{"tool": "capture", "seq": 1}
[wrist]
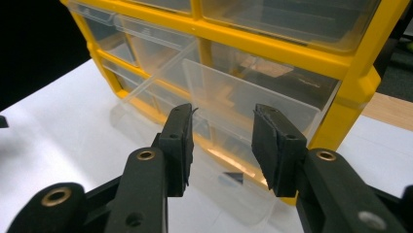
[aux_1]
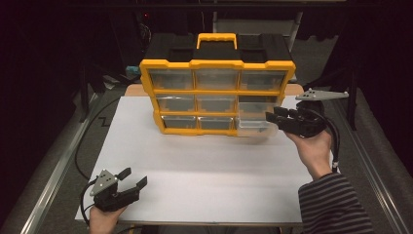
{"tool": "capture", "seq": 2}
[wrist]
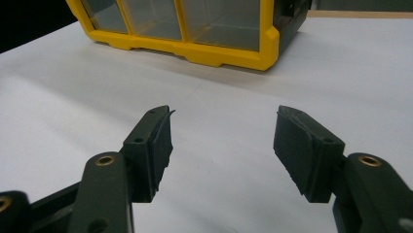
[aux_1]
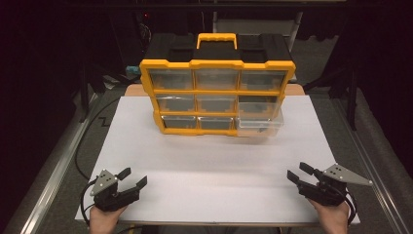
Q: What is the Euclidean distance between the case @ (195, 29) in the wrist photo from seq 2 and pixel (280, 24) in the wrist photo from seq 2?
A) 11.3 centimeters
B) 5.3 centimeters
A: A) 11.3 centimeters
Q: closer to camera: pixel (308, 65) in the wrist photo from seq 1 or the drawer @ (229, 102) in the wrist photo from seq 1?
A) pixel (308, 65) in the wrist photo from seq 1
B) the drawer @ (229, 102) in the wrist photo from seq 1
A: A) pixel (308, 65) in the wrist photo from seq 1
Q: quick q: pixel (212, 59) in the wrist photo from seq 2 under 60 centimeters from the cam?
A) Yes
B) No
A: A) Yes
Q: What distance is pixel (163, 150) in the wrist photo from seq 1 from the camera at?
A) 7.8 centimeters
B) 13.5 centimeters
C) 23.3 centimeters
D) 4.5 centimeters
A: A) 7.8 centimeters
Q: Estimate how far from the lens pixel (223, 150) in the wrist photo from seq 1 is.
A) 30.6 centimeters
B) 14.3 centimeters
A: A) 30.6 centimeters
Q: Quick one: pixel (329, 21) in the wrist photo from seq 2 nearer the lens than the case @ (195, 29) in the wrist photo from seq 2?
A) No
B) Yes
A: A) No
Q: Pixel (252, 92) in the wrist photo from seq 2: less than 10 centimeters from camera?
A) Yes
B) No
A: B) No
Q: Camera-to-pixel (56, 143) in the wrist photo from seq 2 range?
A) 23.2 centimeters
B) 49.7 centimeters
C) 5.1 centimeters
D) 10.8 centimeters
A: A) 23.2 centimeters
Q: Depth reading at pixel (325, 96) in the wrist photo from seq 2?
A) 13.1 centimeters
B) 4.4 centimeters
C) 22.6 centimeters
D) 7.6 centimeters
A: C) 22.6 centimeters
